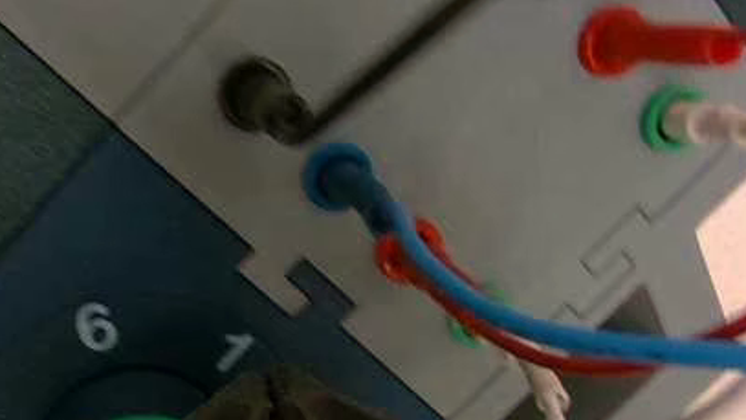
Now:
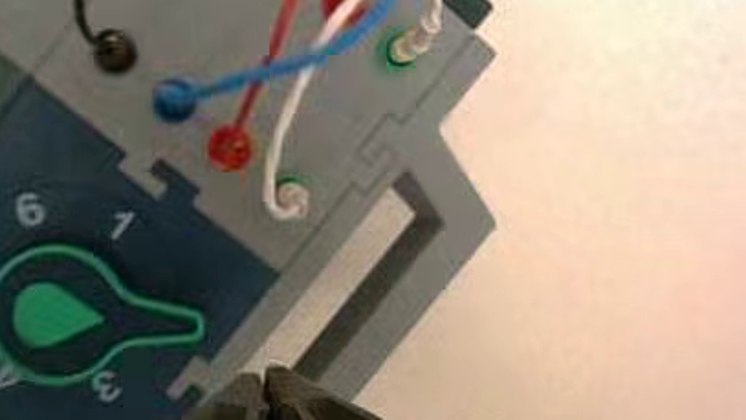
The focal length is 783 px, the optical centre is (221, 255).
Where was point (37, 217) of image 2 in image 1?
[107, 339]
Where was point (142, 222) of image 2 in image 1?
[265, 348]
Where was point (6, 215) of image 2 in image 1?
[59, 334]
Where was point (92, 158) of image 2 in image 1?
[200, 253]
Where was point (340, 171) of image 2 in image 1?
[553, 286]
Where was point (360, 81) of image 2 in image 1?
[609, 160]
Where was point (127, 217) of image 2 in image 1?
[243, 341]
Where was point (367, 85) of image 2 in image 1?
[618, 166]
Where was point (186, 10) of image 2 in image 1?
[374, 31]
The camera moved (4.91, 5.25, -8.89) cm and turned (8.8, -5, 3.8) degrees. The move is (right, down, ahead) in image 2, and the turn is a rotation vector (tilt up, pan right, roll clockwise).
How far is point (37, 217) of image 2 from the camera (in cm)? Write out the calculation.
Same point in image 1: (107, 339)
Lens distortion: small
Without the rotation = (107, 339) rotated by (-8.8, 5, -3.8) degrees = (184, 468)
Parallax in y = 468 - 217 = 251 px
Pixels from centre = 468 - 255 = 213 px
Depth = (focal length · move down - pixels from centre · move ahead) / parallax = (783 · 5.25 - 213 · (-8.89)) / 251 = (4110.75 - (-1893.57)) / 251 = 6004.32 / 251 = 23.9 cm
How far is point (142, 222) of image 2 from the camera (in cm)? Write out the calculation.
Same point in image 1: (265, 348)
Lens distortion: small
Without the rotation = (265, 348) rotated by (-8.8, 5, -3.8) degrees = (347, 469)
Parallax in y = 469 - 222 = 247 px
Pixels from centre = 469 - 255 = 214 px
Depth = (focal length · move down - pixels from centre · move ahead) / parallax = (783 · 5.25 - 214 · (-8.89)) / 247 = (4110.75 - (-1902.46)) / 247 = 6013.21 / 247 = 24.3 cm
